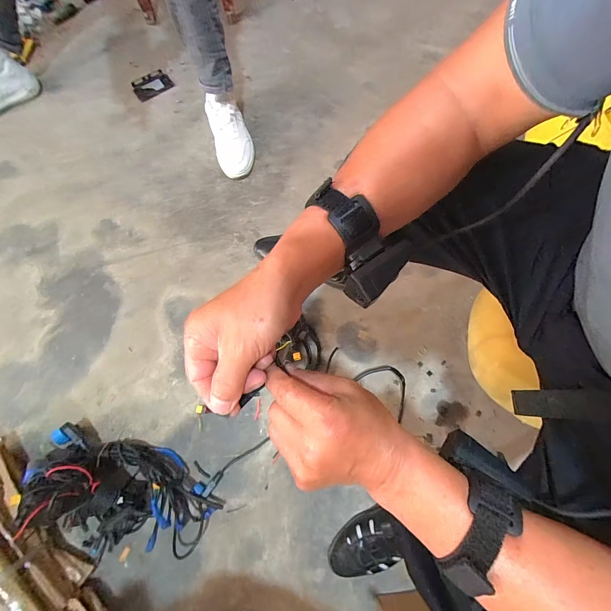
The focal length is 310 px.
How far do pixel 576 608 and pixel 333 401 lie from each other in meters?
0.188

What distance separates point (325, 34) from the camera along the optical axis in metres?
1.003

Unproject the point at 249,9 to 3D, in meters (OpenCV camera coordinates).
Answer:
(-0.181, -0.955, 0.992)

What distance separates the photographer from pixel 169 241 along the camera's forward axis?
2.618ft

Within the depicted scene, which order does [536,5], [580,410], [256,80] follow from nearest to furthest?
[536,5], [580,410], [256,80]

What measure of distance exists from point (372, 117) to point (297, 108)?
0.746 ft

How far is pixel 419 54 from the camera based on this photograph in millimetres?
998

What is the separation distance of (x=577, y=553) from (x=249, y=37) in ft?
4.507

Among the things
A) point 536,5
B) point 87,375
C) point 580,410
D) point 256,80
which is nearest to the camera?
point 536,5

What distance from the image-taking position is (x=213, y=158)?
86.9 cm

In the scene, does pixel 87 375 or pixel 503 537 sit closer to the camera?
pixel 503 537

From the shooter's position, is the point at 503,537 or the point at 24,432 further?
the point at 24,432

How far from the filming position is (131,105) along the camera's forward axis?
90.3 centimetres

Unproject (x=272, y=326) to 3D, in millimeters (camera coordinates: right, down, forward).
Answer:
(-25, 16, 234)

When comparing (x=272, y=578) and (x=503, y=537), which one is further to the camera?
(x=272, y=578)

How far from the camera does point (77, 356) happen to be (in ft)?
2.413

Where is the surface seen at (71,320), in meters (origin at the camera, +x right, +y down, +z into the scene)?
(-0.574, 0.037, 0.753)

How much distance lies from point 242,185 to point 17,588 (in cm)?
92.4

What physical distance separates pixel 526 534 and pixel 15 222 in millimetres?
1186

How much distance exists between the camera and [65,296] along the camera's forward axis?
76.4cm

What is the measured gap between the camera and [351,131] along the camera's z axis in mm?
900

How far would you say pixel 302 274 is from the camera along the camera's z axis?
9.89 inches

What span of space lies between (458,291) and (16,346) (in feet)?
3.585
